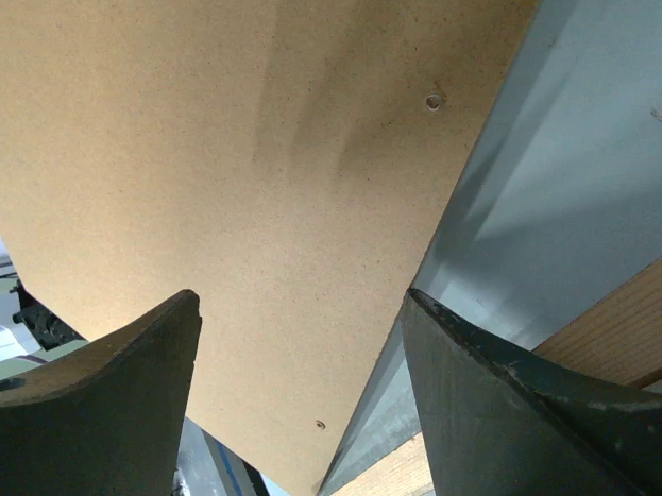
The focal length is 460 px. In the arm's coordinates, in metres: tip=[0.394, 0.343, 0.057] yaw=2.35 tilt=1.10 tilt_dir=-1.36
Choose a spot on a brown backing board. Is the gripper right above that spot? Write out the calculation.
Brown backing board: pixel (208, 150)
Where the gripper would land: (360, 278)
Gap right in the image: about -0.052 m
Gap up in the image: about 0.040 m
Image right, in the arm's axes = (cos(yaw), sin(yaw)) = (cos(2.35), sin(2.35)) = (-0.703, 0.711)
Image up, in the arm's axes = (-sin(yaw), cos(yaw)) = (-0.711, -0.703)
Move = gap right * image right + gap up * image up = -0.052 * (-0.703, 0.711) + 0.040 * (-0.711, -0.703) = (0.008, -0.065) m
New position = tip + move = (0.394, 0.343) + (0.008, -0.065) = (0.402, 0.278) m
Distance to move = sqrt(0.008^2 + (-0.065)^2) = 0.065 m
Lined up (within 0.02 m)? 0.065 >= 0.02, so no
